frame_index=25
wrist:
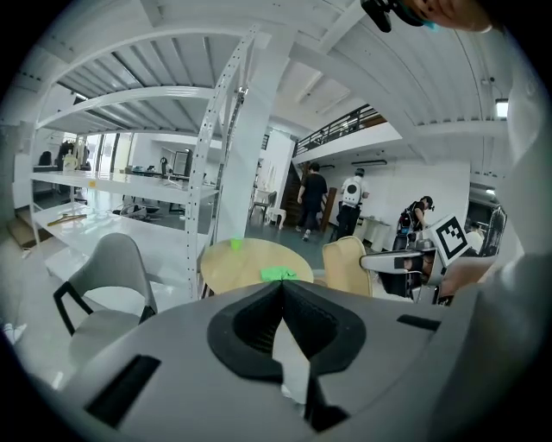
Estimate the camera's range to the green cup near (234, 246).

75 cm

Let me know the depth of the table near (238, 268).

59 cm

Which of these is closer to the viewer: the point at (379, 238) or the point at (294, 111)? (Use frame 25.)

The point at (379, 238)

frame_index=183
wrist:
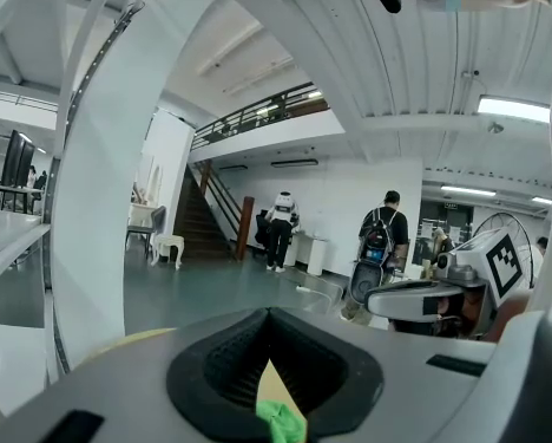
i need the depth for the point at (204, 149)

486 cm

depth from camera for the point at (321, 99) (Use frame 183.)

298 cm

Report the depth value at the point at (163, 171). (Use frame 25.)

243 cm

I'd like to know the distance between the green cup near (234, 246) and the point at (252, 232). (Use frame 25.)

167 cm

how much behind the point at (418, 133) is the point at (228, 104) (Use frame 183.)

328 cm

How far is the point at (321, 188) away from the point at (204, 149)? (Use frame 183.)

358 cm

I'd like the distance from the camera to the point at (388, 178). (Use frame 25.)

279 cm

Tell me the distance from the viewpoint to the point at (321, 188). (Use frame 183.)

381 cm

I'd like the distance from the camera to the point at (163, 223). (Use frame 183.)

234 cm

